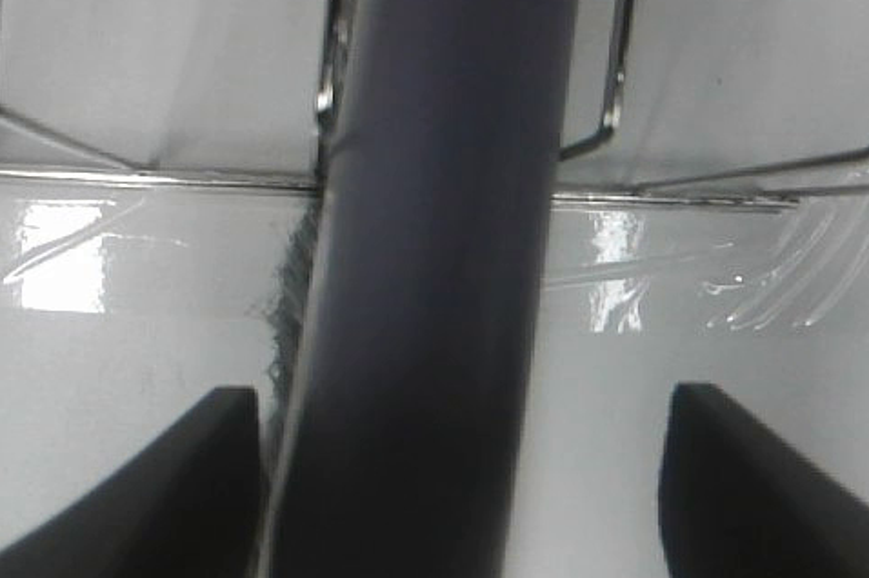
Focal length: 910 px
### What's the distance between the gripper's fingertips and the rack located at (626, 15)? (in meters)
0.121 m.

